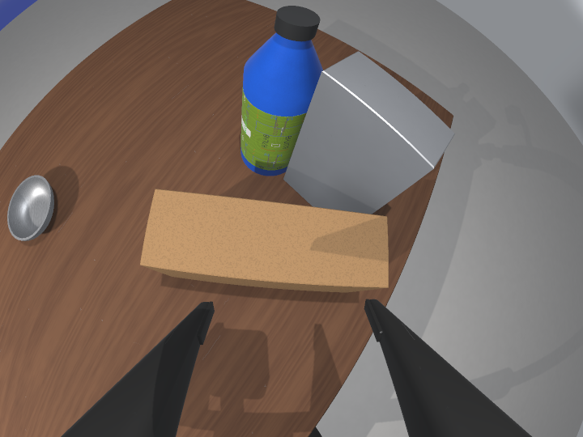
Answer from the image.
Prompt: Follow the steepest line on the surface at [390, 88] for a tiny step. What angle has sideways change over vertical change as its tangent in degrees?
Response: 90

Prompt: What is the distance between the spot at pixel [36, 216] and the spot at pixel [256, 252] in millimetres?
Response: 310

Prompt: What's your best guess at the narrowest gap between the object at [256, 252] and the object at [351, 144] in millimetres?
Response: 7

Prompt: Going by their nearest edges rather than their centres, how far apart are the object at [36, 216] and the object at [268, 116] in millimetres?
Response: 243

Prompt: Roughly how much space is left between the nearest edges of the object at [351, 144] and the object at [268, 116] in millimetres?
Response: 4

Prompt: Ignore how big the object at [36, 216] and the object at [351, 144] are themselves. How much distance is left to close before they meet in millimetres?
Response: 286

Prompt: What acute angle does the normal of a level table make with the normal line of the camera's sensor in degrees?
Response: 20

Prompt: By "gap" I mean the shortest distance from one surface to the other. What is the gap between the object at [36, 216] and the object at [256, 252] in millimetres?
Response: 167

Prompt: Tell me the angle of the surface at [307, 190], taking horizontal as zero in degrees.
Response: 90

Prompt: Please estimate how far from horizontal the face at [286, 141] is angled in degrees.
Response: 90

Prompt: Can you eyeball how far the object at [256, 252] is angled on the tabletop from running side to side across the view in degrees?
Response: 4

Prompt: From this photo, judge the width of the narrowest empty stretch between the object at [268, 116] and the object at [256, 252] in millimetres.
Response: 68

